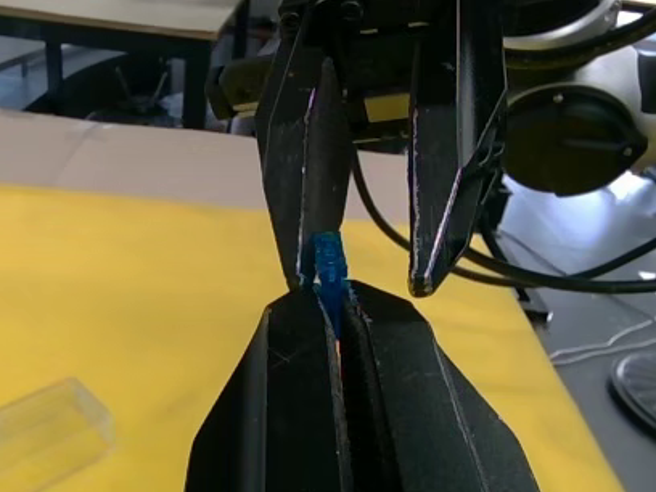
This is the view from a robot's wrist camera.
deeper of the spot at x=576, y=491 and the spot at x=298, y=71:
spot at x=576, y=491
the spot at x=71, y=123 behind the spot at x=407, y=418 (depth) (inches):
25.0
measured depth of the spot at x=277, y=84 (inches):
5.7
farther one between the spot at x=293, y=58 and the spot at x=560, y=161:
spot at x=560, y=161
